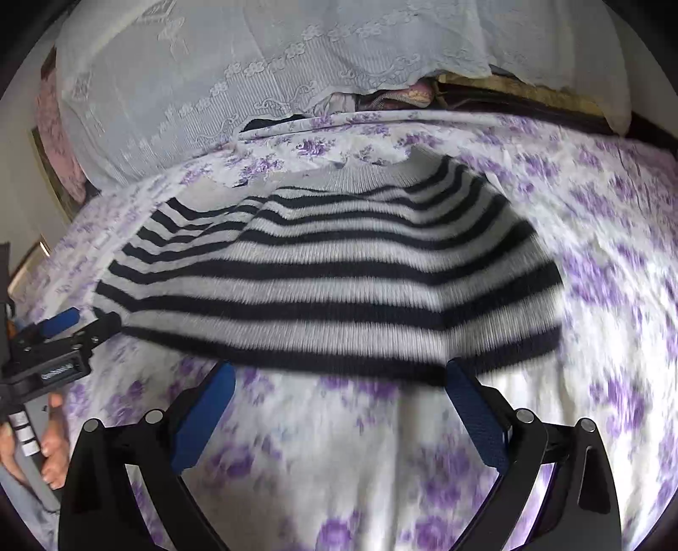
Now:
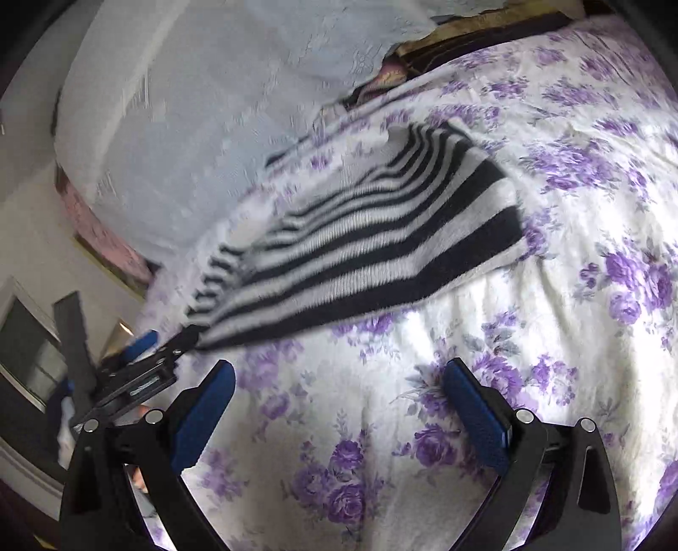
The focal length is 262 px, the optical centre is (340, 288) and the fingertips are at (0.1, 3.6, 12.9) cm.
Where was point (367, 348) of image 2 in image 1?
[367, 415]
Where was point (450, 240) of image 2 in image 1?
[494, 335]
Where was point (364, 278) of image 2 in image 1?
[388, 340]
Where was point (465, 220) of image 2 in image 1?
[515, 320]
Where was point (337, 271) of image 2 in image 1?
[347, 313]
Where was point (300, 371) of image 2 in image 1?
[270, 422]
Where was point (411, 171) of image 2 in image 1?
[438, 211]
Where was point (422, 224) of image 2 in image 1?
[460, 297]
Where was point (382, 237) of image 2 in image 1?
[411, 290]
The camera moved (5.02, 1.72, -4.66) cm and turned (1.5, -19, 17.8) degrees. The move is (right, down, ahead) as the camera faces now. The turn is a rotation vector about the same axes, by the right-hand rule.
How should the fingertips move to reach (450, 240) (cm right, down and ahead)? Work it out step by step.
Same point in image 1: (494, 335)
Lens distortion: too large to triangulate
Depth ≈ 12.2 cm
Right of the camera ≈ 5.5 cm
Down from the camera ≈ -2.4 cm
Offset = (right, down, depth) - fingertips = (5.5, -2.4, 12.2) - (0.1, 3.6, 12.9) = (5.4, -6.0, -0.7) cm
Between the fingers? no
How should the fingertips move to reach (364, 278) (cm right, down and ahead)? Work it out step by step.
Same point in image 1: (388, 340)
Lens distortion: small
Corrected for the turn = (388, 340) rotated by (-1.5, 19, -17.8) degrees = (504, 320)
Parallax in x = 504 - 364 = 140 px
Pixels from centre = 504 - 340 = 164 px
Depth = (focal length × move right - pixels from centre × move ahead) / parallax = (262 × 5.02 - 164 × (-4.66)) / 140 = (1315.24 - (-764.24)) / 140 = 2079.48 / 140 = 14.9 cm
Right of the camera = (x - centre x) × depth / focal length = (364 - 340) × 14.9 / 262 = 1.4 cm
Down from the camera = (y - centre y) × depth / focal length = (278 - 288) × 14.9 / 262 = -0.6 cm
Offset = (right, down, depth) - fingertips = (1.4, -0.6, 14.9) - (0.1, 3.6, 12.9) = (1.3, -4.2, 2.0) cm
Between the fingers? no
